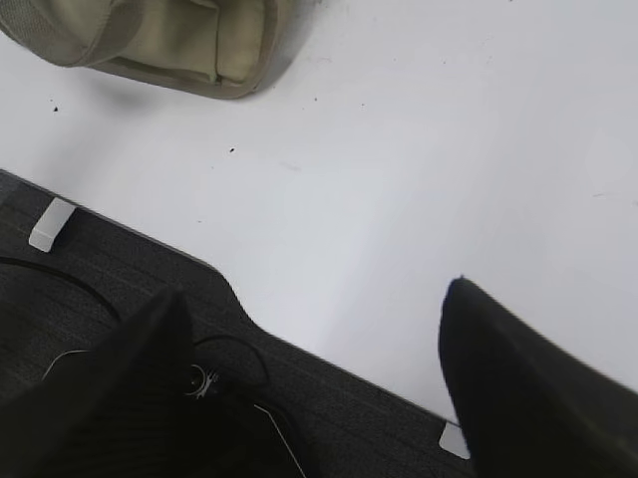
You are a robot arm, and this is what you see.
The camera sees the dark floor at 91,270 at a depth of 42.9 inches.
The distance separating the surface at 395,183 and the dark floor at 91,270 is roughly 36.9 inches.
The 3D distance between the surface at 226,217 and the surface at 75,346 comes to 33.9 inches.
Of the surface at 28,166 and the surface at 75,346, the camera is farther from the surface at 75,346.
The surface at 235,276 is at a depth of 13.1 inches.
